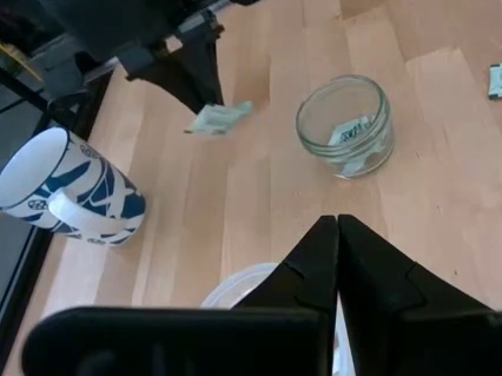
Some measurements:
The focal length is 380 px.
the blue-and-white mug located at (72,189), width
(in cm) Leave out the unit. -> 7.6
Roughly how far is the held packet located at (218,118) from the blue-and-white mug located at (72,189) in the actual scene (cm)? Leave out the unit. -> 13.8
